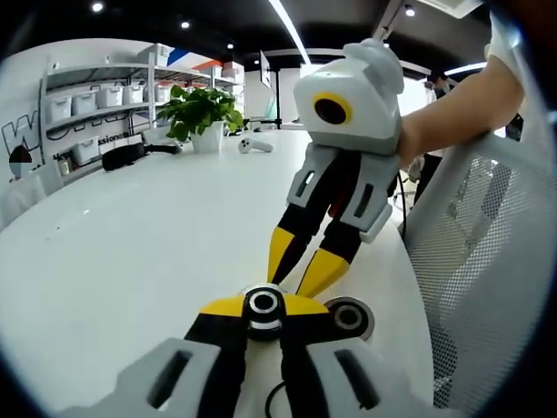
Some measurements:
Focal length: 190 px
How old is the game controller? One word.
Unknown

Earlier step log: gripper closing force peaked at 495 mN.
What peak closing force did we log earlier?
The logged peak closing force was 495 mN.

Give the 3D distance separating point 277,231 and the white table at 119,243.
~8.7 inches

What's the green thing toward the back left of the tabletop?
A leafy plant in a white pot

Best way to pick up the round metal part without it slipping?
Close the fingertips evenly on opposite sides of its rim and lift slowly.

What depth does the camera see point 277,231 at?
~6.1 inches

